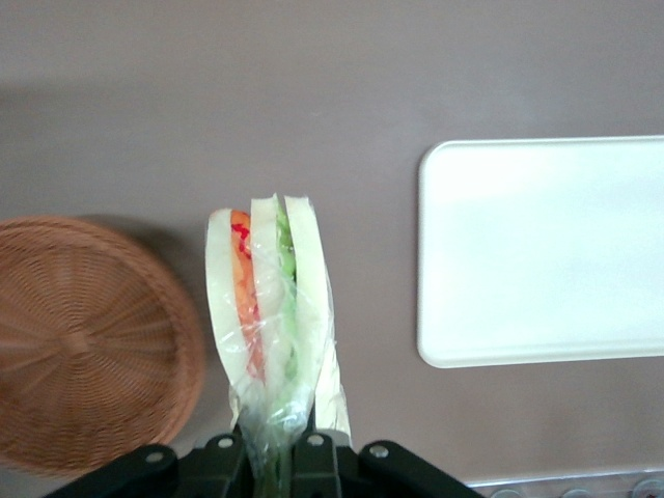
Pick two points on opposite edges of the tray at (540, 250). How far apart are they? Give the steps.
Real size ≈ 27.1 cm
Edge pixels: (540, 139), (540, 362)
Size in pixels = 362 − 139 = 223 px
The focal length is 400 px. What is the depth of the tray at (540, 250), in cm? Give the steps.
Depth = focal length × real size ÷ size in pixels = 400 × 27.1 ÷ 223 = 48.6 cm
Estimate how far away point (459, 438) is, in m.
0.519
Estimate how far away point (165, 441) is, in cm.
44.0
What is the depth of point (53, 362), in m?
0.464
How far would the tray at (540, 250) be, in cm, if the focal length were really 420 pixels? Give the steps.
Depth = focal length × real size ÷ size in pixels = 420 × 27.1 ÷ 223 = 51.0 cm
